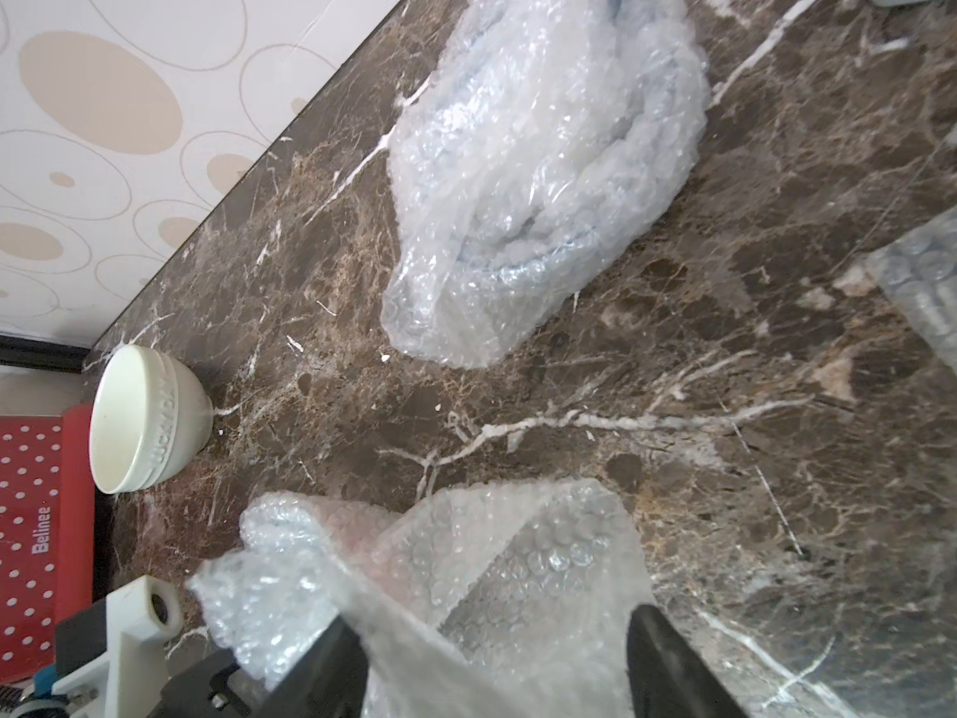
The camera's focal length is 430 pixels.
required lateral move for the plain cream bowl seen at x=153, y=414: left
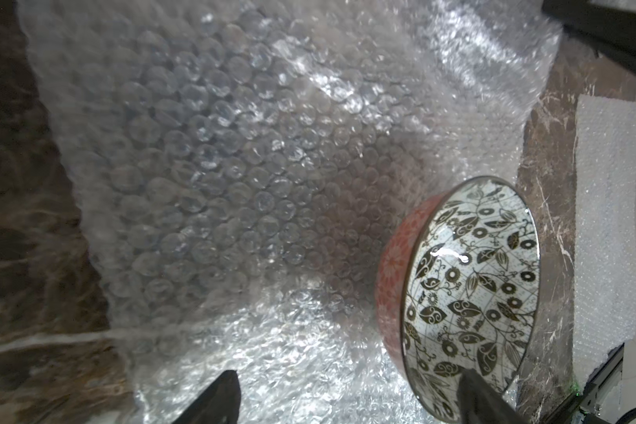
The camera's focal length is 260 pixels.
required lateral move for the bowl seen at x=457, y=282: right
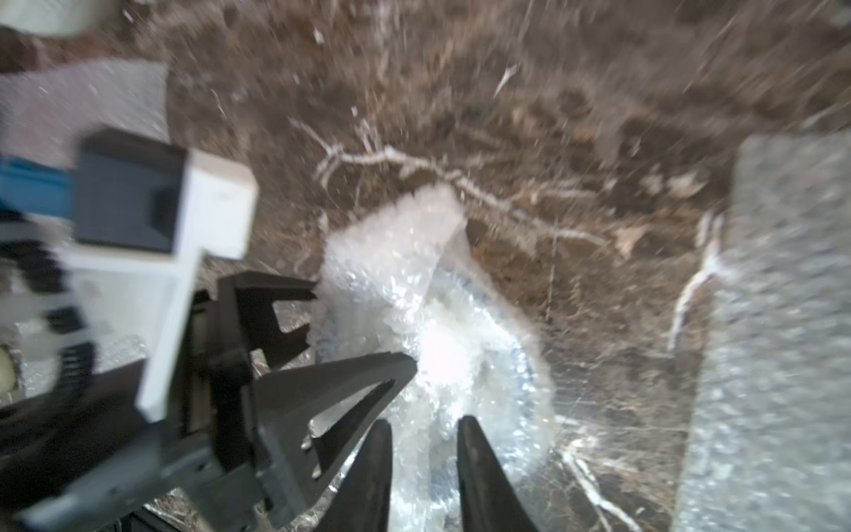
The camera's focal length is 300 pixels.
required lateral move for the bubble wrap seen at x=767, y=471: right
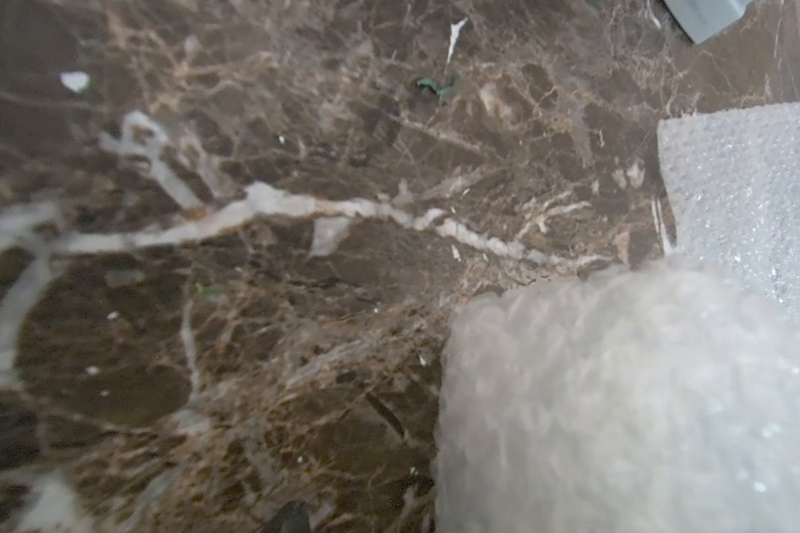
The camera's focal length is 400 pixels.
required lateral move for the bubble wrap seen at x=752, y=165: right
